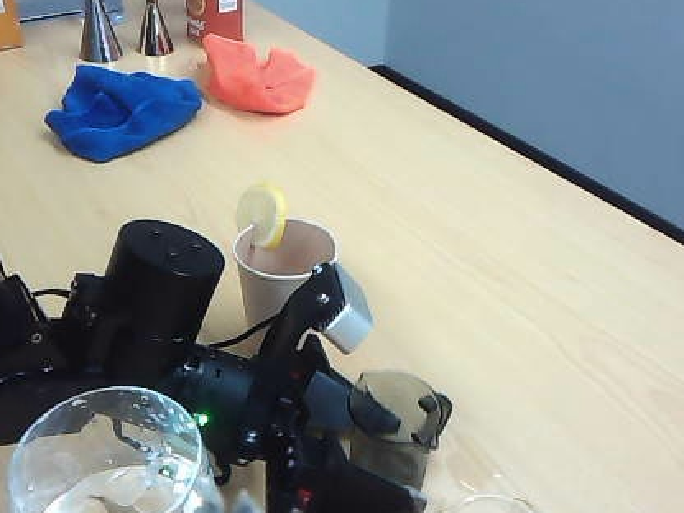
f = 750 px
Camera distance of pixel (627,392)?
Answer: 572 millimetres
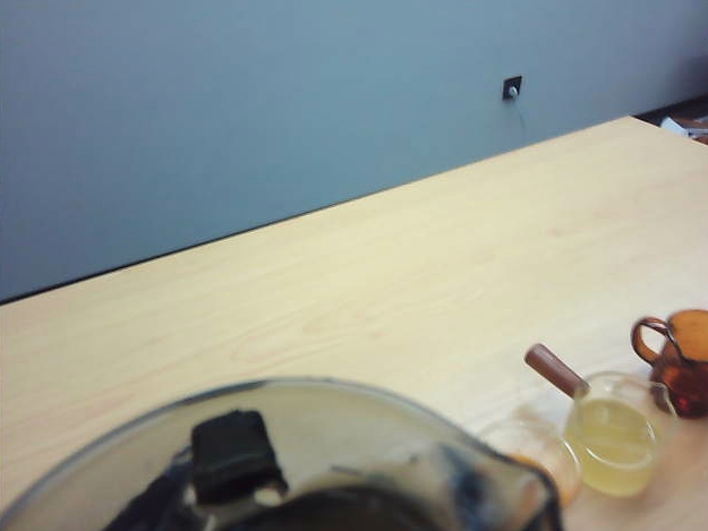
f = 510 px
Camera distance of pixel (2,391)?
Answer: 430 millimetres
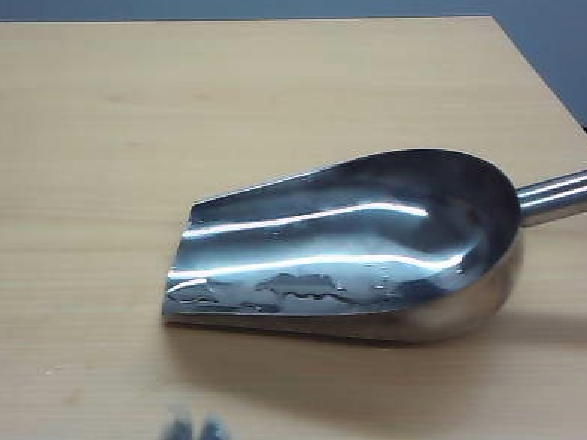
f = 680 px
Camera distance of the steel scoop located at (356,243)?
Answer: 343 millimetres
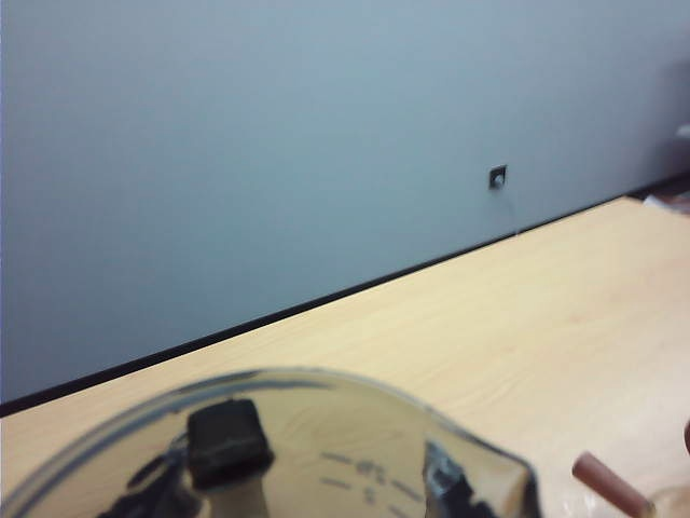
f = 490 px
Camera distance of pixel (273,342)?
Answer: 537 millimetres
